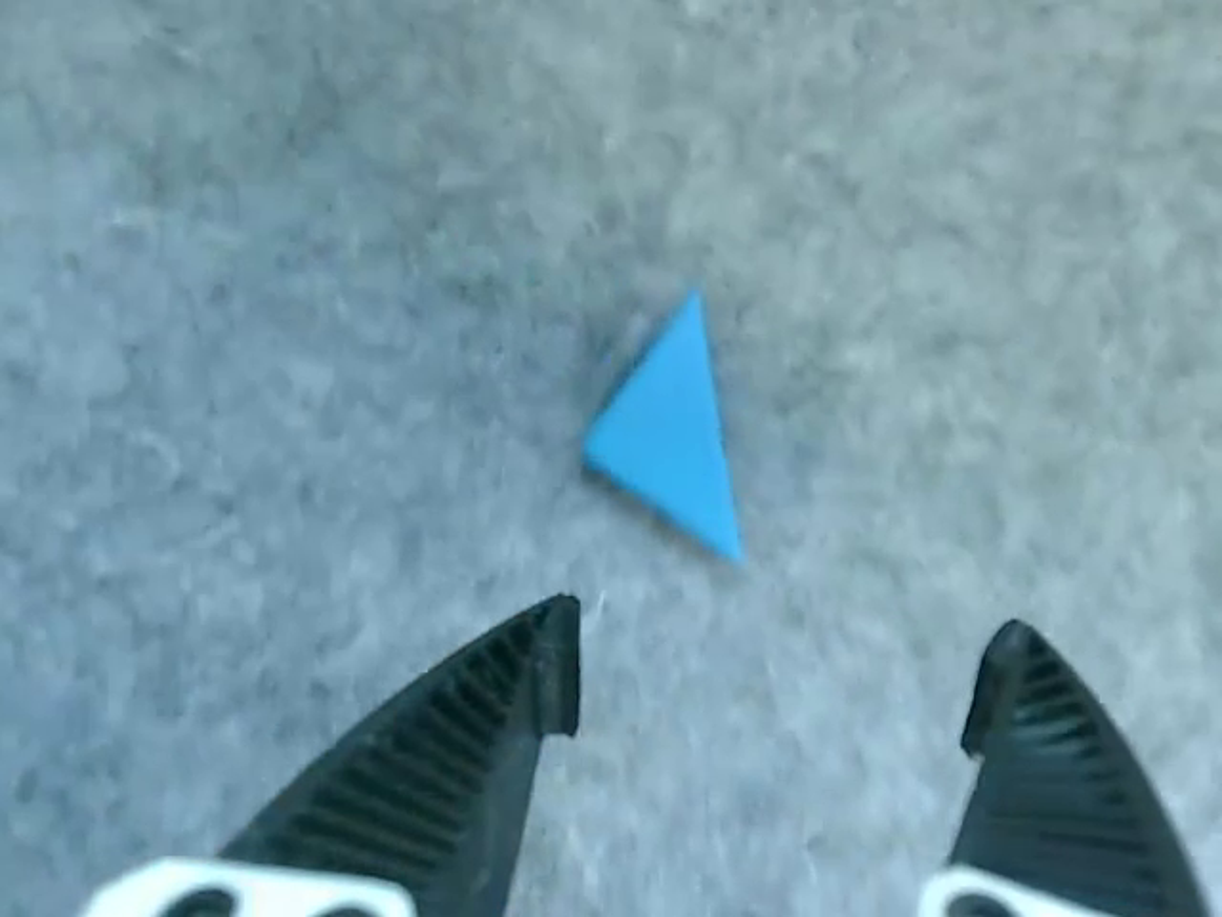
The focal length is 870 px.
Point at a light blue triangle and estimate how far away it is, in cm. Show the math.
Position in the image: (671, 430)
Edge pixels: (583, 448), (720, 425)
Apparent span = √((720 - 583)² + (448 - 425)²) = 139 px
Real span ≈ 2.7 cm
Depth = focal length × real span / apparent span = 870 × 2.7 / 139 = 16.9 cm
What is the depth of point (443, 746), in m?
0.10
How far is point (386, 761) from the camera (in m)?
0.09
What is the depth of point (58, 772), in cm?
16.9
